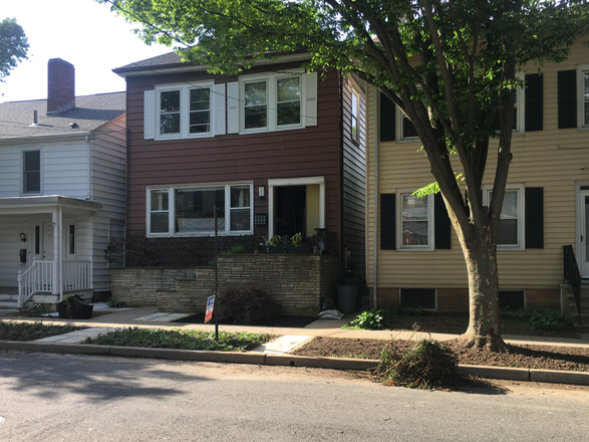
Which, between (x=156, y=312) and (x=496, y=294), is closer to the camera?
(x=496, y=294)

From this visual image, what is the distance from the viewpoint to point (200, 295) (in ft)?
42.6

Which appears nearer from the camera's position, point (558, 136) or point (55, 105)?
point (558, 136)

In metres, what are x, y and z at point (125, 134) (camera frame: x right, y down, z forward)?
(-5.46, -2.81, 16.00)

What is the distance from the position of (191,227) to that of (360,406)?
1046 cm

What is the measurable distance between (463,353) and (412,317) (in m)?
3.89

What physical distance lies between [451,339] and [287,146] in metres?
7.36

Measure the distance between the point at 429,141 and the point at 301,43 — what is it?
2932mm

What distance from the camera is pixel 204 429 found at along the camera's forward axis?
15.5 feet

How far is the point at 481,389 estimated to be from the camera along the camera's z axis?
630cm

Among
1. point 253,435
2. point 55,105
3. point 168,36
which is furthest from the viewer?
point 55,105

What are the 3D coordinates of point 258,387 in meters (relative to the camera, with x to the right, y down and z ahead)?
(-0.47, 2.17, 6.41)

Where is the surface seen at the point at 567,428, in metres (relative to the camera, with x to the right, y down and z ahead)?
(2.69, 2.04, 4.76)

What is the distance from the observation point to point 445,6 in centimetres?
832

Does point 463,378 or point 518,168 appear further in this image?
point 518,168

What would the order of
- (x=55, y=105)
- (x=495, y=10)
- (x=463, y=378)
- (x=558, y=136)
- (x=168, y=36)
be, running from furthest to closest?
1. (x=55, y=105)
2. (x=558, y=136)
3. (x=168, y=36)
4. (x=495, y=10)
5. (x=463, y=378)

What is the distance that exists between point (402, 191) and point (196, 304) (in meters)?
6.22

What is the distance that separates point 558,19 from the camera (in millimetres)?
7302

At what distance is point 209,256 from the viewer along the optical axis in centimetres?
1451

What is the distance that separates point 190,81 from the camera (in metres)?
15.1

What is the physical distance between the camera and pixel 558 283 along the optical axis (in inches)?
452

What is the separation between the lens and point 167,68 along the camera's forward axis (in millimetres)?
15065

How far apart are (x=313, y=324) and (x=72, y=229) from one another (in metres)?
9.19
